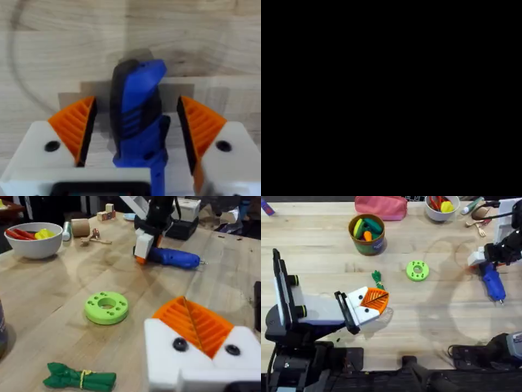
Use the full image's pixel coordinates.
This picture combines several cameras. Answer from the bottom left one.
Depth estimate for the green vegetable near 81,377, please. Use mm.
approximately 285mm

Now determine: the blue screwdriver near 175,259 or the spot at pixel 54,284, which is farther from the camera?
the blue screwdriver near 175,259

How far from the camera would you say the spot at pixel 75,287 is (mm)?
approximately 495mm

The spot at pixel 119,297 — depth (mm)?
approximately 434mm

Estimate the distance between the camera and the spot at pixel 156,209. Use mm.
approximately 502mm

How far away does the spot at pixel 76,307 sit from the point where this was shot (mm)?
approximately 433mm

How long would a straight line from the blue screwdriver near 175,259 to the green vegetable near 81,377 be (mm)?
approximately 416mm

